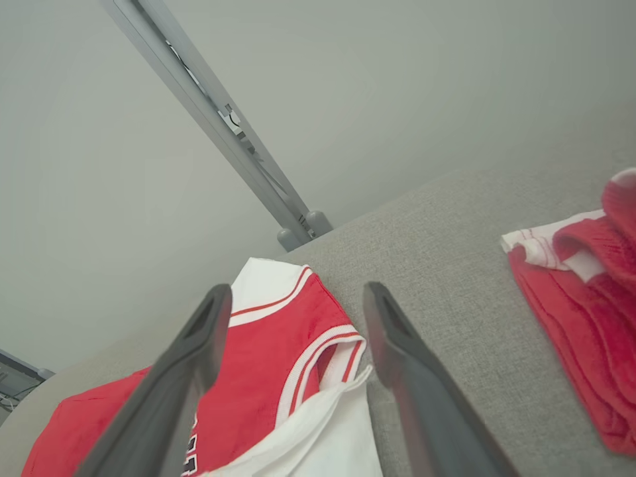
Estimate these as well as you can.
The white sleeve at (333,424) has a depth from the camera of 7.3 inches.
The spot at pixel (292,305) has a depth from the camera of 11.0 inches.
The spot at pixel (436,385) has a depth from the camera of 2.8 inches.
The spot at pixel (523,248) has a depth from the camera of 8.4 inches.
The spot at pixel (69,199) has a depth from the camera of 23.5 inches.
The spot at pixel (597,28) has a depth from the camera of 19.5 inches.
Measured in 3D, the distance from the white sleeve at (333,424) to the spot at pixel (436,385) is 5.4 inches.
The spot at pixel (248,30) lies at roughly 19.0 inches from the camera.
